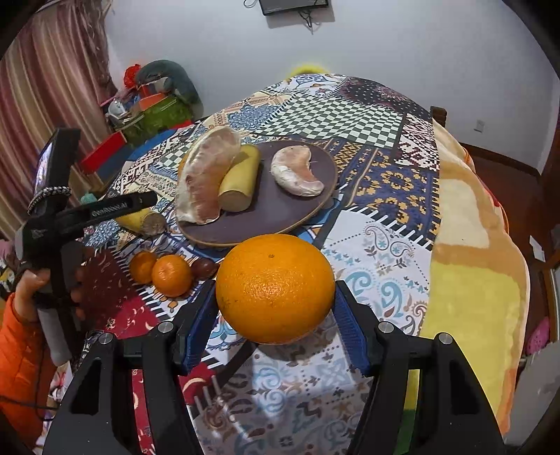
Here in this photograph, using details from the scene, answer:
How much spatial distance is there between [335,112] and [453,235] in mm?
338

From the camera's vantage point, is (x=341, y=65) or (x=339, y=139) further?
(x=341, y=65)

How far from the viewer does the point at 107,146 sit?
0.835 metres

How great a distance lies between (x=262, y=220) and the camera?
21.5cm

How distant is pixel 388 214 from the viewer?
0.179 meters

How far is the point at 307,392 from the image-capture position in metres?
0.104

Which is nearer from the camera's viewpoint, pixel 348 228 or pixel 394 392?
pixel 394 392

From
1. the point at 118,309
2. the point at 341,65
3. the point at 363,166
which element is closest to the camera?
the point at 118,309

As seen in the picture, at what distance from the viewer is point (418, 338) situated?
0.218 feet

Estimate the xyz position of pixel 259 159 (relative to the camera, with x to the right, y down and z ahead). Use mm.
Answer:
(-18, -95, 274)

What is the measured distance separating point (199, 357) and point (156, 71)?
1.867m

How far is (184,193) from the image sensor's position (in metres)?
0.212

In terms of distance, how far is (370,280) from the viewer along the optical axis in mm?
150

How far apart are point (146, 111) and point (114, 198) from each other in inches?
59.13

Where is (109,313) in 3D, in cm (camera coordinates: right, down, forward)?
(-17.1, 8.4, 16.6)

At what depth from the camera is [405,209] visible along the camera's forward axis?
177 millimetres

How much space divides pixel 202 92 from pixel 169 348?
1.842 meters

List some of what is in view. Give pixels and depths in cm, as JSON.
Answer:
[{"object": "brown plate", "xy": [280, 212], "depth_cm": 21.6}, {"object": "peeled segment", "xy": [295, 172], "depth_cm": 22.7}, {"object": "dark date", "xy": [203, 268], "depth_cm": 18.1}, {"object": "patterned cloth", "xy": [385, 195], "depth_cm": 19.8}, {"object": "pomelo wedge", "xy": [207, 177], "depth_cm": 21.9}]
